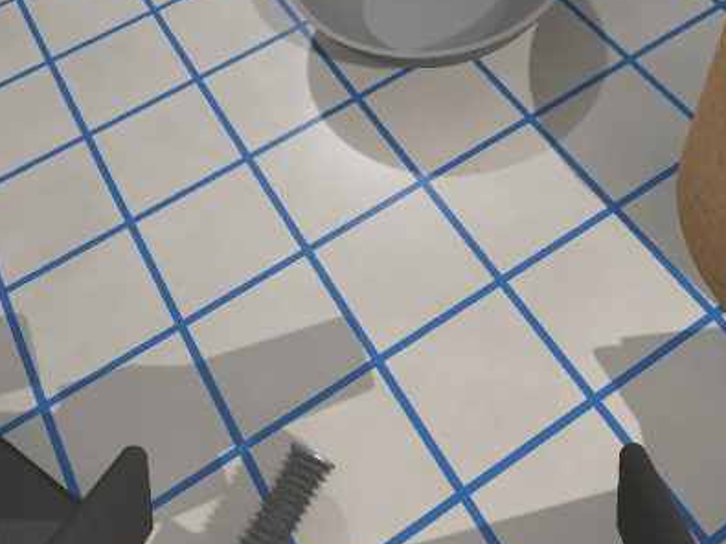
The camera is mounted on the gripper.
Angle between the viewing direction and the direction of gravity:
27 degrees
